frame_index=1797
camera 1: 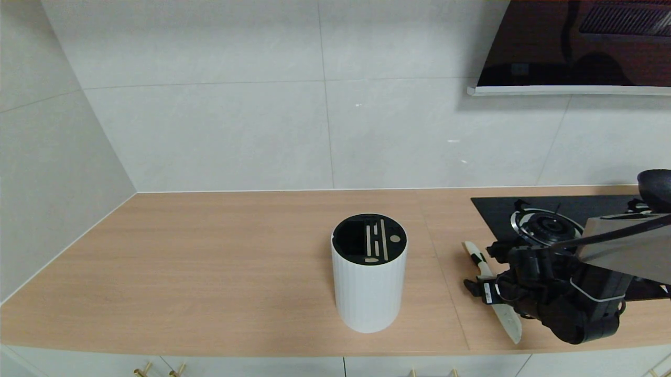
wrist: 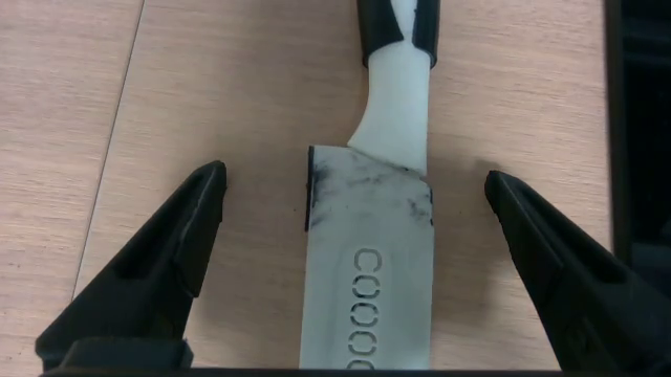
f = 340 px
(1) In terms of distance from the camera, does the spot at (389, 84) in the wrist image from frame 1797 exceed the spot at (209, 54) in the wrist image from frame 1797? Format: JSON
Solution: {"estimate": false}
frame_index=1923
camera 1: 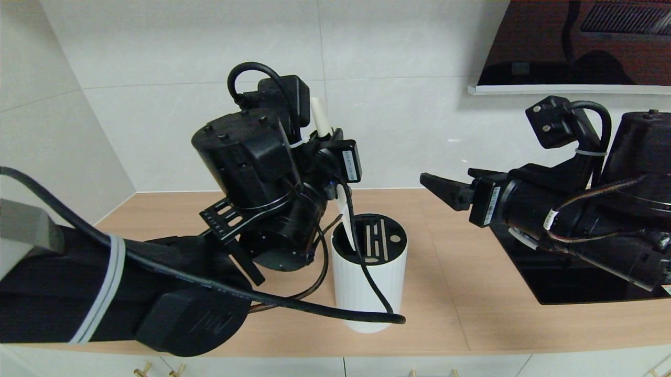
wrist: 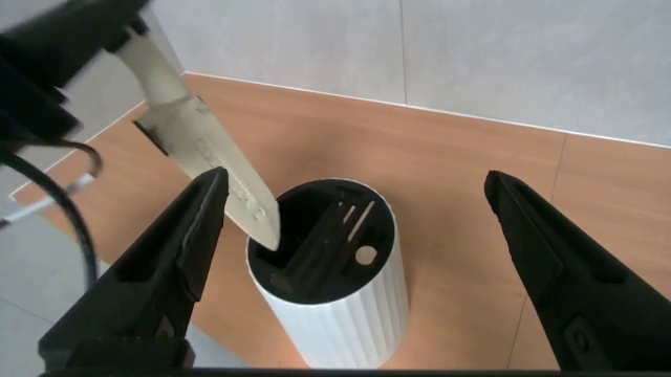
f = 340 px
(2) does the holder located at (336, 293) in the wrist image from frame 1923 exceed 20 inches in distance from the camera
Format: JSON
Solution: {"estimate": false}
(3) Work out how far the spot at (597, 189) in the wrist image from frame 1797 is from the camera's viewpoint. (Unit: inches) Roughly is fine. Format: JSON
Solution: {"estimate_in": 6}
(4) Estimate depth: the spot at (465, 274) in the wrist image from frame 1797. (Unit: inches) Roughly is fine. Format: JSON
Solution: {"estimate_in": 5}
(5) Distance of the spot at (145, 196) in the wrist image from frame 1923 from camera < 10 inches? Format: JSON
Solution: {"estimate": false}
